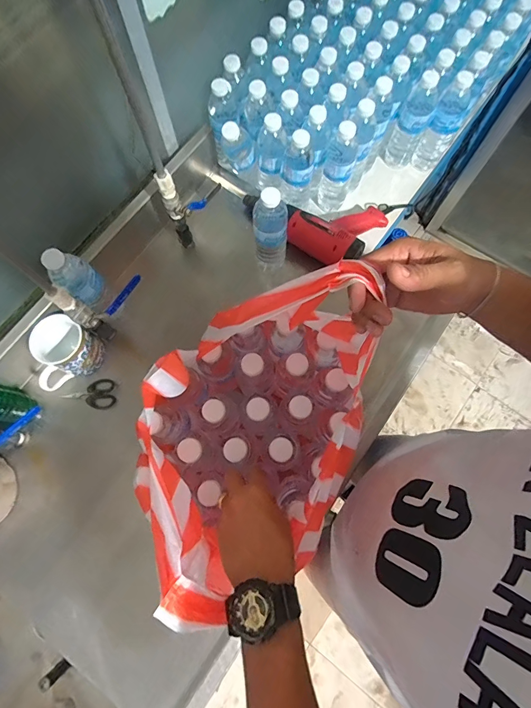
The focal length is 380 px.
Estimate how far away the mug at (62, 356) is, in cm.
67.9
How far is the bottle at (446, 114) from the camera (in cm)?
79.4
